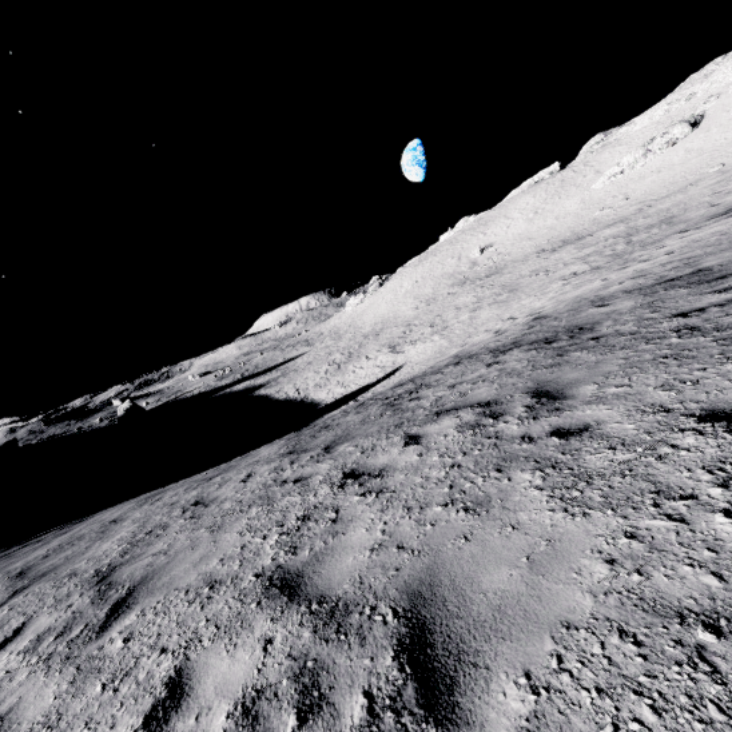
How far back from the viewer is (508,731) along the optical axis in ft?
6.20

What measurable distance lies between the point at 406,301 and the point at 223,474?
65974 mm

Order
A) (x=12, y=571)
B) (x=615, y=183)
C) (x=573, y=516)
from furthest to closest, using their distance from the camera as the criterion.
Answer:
(x=615, y=183) → (x=12, y=571) → (x=573, y=516)

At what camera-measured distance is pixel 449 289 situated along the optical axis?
6440cm

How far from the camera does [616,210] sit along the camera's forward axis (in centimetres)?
5121

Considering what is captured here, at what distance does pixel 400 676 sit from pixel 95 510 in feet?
83.5

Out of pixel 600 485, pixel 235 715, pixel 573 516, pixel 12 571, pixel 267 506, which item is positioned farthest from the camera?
pixel 12 571

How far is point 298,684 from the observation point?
2627mm

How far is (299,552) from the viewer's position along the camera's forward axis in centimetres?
431

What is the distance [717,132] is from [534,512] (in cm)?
6451

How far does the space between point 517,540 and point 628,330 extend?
575cm

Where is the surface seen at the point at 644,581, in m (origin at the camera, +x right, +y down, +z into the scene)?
(1.52, 1.18, 2.34)

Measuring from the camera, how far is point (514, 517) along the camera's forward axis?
339 cm

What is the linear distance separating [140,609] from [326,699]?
3106mm

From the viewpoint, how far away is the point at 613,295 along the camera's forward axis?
11839 millimetres

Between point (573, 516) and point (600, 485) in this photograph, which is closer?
point (573, 516)

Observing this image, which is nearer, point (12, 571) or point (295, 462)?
point (295, 462)

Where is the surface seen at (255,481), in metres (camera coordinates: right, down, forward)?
(-2.09, 2.20, 8.07)

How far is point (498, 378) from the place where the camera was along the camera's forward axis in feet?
25.5

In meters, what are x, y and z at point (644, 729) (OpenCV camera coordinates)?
(1.10, 1.44, 1.69)

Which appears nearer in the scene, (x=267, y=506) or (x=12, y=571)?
(x=267, y=506)

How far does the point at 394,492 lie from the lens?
15.5 feet

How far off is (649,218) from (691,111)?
31.8m
